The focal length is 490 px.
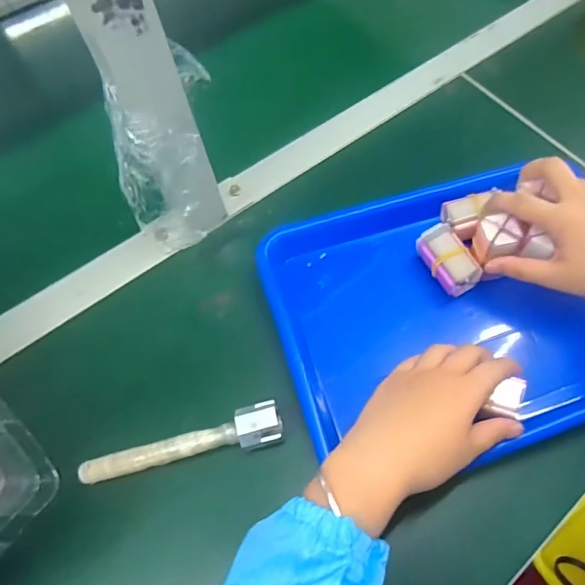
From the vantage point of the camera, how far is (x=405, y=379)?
1.125 ft

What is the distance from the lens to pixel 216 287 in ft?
1.541

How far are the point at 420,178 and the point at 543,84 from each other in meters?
0.237

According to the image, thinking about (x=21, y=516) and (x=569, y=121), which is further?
(x=569, y=121)

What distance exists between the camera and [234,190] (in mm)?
514

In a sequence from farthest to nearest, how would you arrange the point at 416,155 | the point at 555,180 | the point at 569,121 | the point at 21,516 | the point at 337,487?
the point at 569,121
the point at 416,155
the point at 555,180
the point at 21,516
the point at 337,487

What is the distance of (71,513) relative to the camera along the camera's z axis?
0.385 meters

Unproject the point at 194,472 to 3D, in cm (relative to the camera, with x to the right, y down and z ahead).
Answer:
(-7.5, 14.6, 40.9)

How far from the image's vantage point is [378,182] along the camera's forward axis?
1.750 ft

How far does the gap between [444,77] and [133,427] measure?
50.0 centimetres

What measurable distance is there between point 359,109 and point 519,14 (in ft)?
0.813

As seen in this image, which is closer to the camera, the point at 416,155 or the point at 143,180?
the point at 143,180

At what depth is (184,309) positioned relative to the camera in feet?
1.523

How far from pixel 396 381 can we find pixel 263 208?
24.0 cm

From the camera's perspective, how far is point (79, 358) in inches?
17.12

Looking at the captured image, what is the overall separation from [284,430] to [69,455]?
0.515 ft

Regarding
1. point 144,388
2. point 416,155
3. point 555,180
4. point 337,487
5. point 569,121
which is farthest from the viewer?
point 569,121

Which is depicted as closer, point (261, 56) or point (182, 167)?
point (182, 167)

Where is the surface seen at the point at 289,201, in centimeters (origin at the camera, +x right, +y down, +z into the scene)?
(0.1, -9.3, 51.4)

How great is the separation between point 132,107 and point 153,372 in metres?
0.205

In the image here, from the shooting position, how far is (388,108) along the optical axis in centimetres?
56.5

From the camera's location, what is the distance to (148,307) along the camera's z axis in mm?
468

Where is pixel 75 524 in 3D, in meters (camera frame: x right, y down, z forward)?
(-0.156, 0.174, 0.389)
